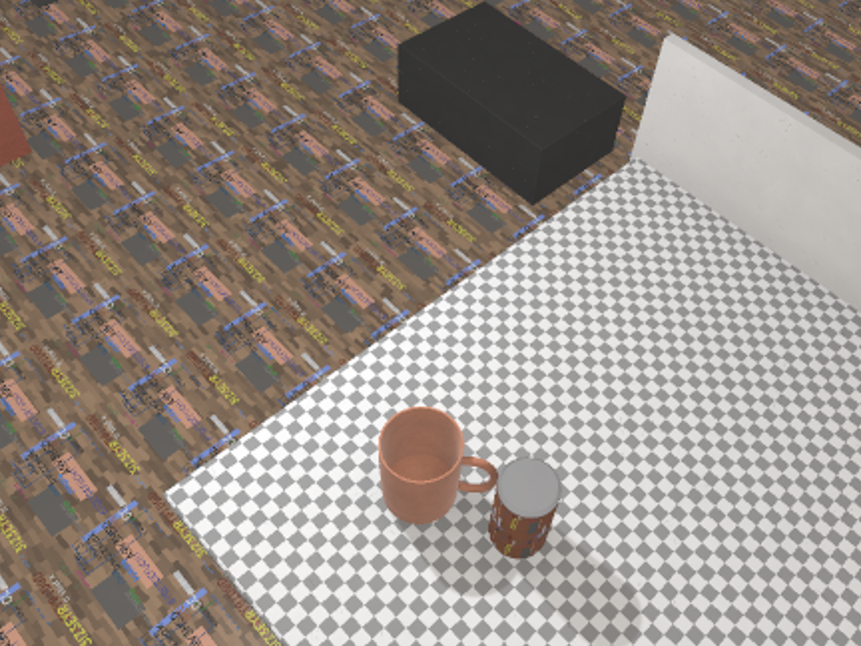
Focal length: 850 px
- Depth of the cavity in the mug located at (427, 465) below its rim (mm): 105
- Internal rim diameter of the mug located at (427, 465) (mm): 85
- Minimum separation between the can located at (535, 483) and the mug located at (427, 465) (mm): 9
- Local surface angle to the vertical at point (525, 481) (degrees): 90
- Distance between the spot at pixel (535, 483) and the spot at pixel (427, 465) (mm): 177
